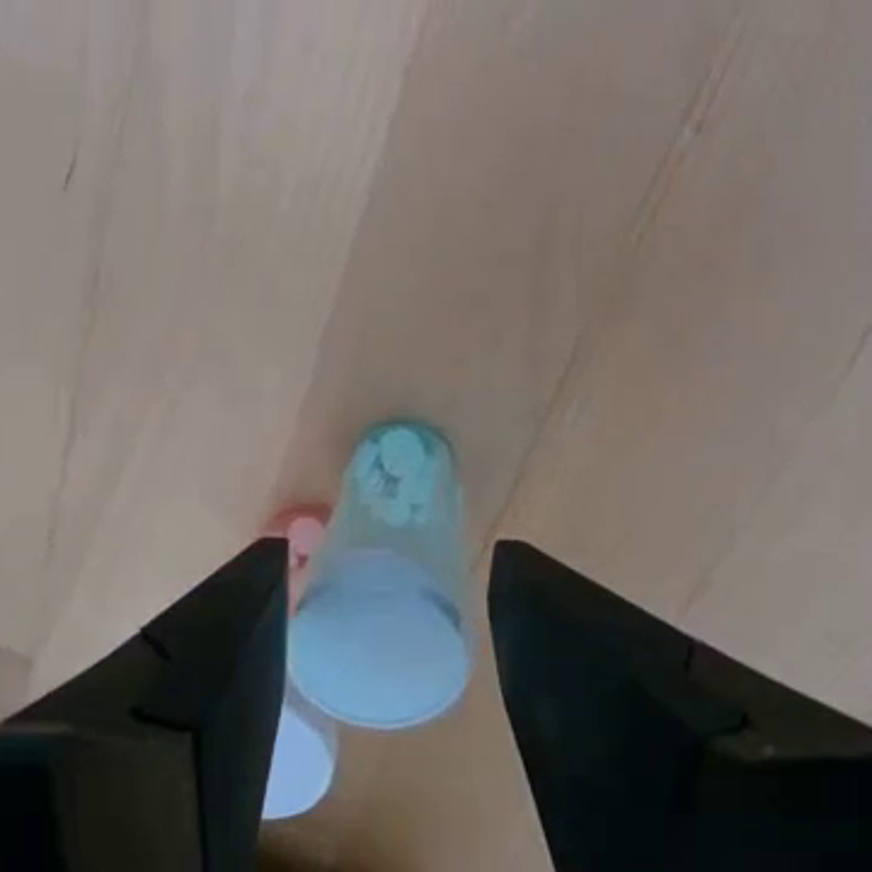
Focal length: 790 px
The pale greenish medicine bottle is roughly 0.9in across.
